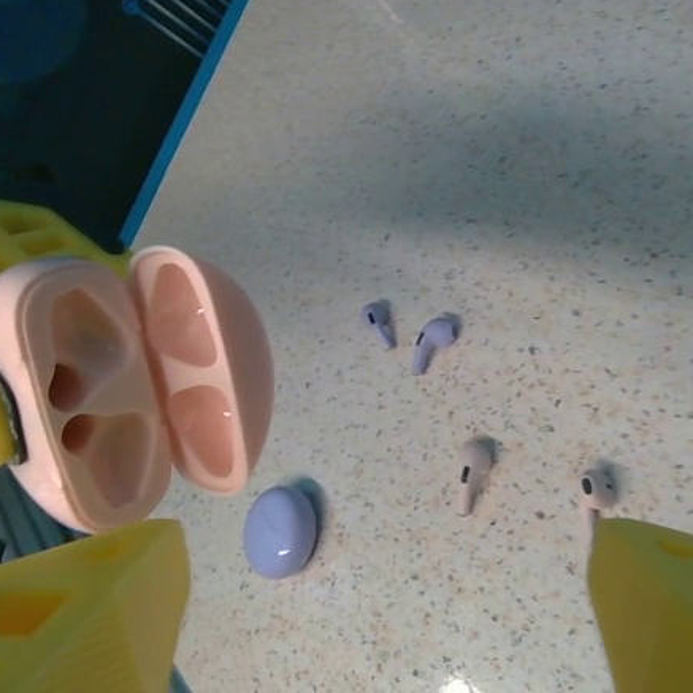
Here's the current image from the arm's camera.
Operator: If this photo were flipped vertically, which side would the pale pink charging case at pixel (x=134, y=379) be on, left or right?
Robot: left
Operator: If the robot shifts sideways to the camera's right, does it go toward or away from the pale pink charging case at pixel (x=134, y=379)?
Robot: away from
